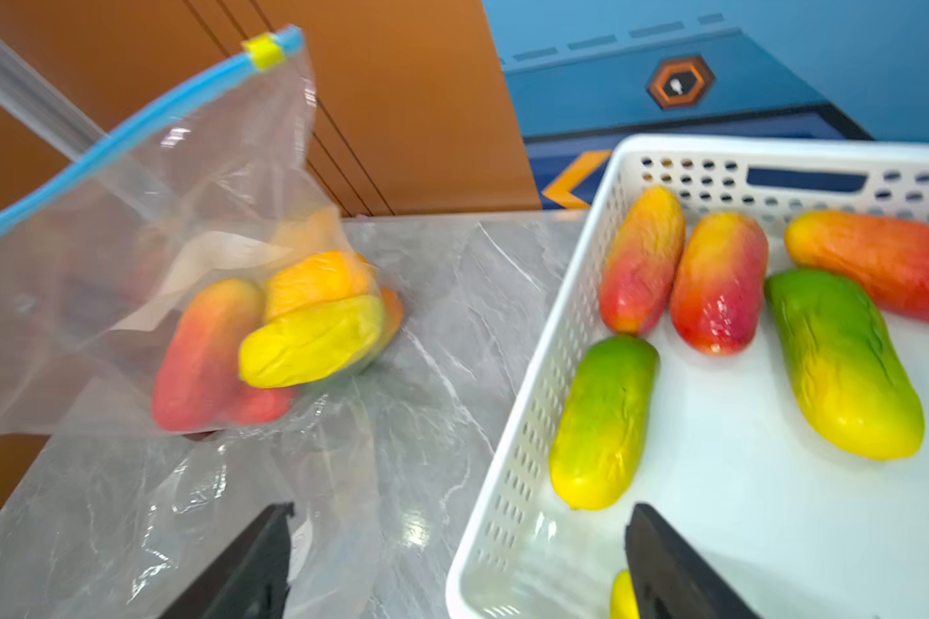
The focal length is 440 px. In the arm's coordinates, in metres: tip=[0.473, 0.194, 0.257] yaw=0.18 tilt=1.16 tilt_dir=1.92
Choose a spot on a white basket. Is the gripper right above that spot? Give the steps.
White basket: at (920, 568)
Going straight down, the gripper lands at: (600, 605)
Offset right in the picture ≈ 0.168 m
Offset up in the picture ≈ 0.013 m
Picture right, in the arm's axes = (cos(yaw), sin(yaw)) = (cos(0.18), sin(0.18)) = (0.984, 0.179)
Picture up, in the arm's axes = (-sin(yaw), cos(yaw)) = (-0.179, 0.984)
Move = offset right × picture right + offset up × picture up = 0.168 × (0.984, 0.179) + 0.013 × (-0.179, 0.984) = (0.163, 0.043) m
New position = tip + move = (0.473, 0.194) + (0.163, 0.043) = (0.636, 0.237) m
Distance to move = √(0.163² + 0.043²) = 0.169 m
Lined up (within 0.02 m)? 0.169 ≥ 0.02, so no
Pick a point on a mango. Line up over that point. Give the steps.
Mango: at (855, 394)
Going straight down, the gripper lands at: (600, 605)
Offset right in the picture ≈ 0.160 m
Offset up in the picture ≈ 0.086 m
Picture right, in the arm's axes = (cos(yaw), sin(yaw)) = (cos(0.18), sin(0.18)) = (0.984, 0.179)
Picture up, in the arm's axes = (-sin(yaw), cos(yaw)) = (-0.179, 0.984)
Move = offset right × picture right + offset up × picture up = 0.160 × (0.984, 0.179) + 0.086 × (-0.179, 0.984) = (0.142, 0.113) m
New position = tip + move = (0.473, 0.194) + (0.142, 0.113) = (0.615, 0.307) m
Distance to move = √(0.142² + 0.113²) = 0.181 m
Lined up to begin with (within 0.02 m)? 0.181 ≥ 0.02, so no
